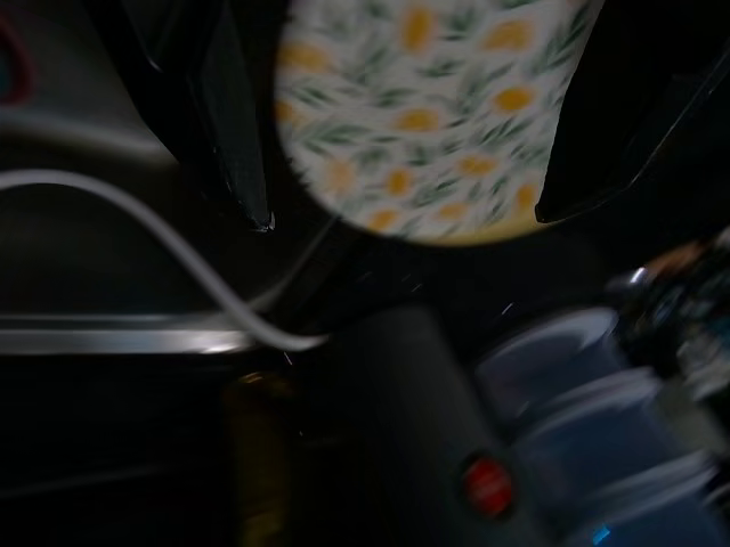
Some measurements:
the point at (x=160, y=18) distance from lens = 5.9 cm
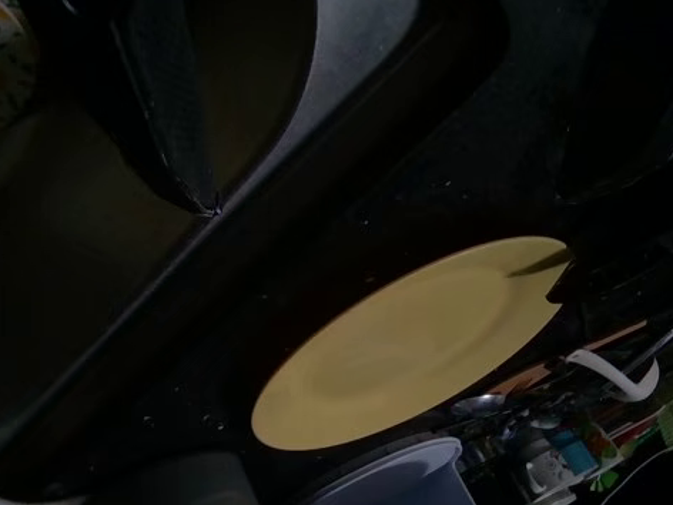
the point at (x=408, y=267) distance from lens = 24.2 cm
